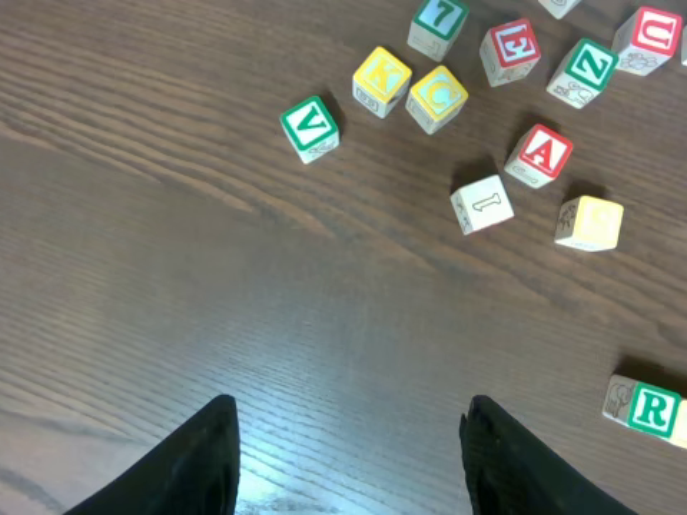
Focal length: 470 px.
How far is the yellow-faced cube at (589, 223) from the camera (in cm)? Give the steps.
Physical size ≈ 3.5 cm
Endpoints: (584, 249), (595, 197)
Apparent size = √((595 - 584)² + (249 - 197)²) = 53 px
Depth = focal length · physical size / apparent size = 470 · 3.5 / 53 = 31.0 cm
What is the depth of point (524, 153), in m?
0.311
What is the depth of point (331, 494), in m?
0.326
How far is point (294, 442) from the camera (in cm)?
32.9
